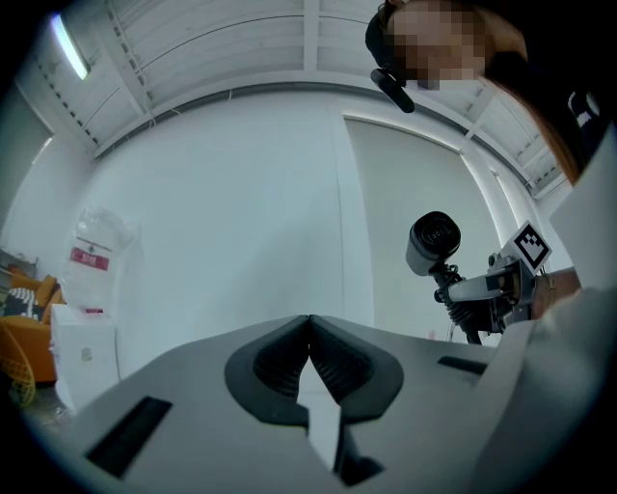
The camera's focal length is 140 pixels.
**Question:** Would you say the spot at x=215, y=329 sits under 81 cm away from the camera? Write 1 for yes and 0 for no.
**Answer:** 1

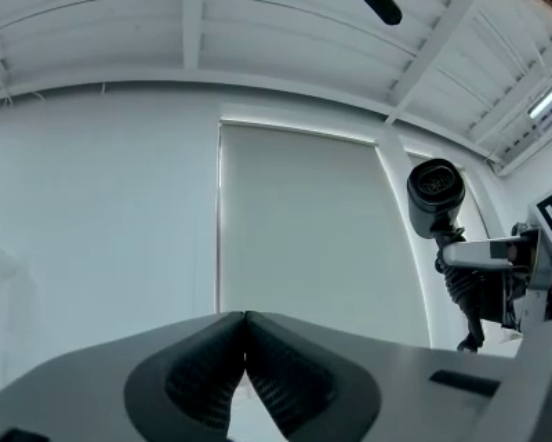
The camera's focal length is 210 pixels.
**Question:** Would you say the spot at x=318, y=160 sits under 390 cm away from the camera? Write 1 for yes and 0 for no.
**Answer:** 1

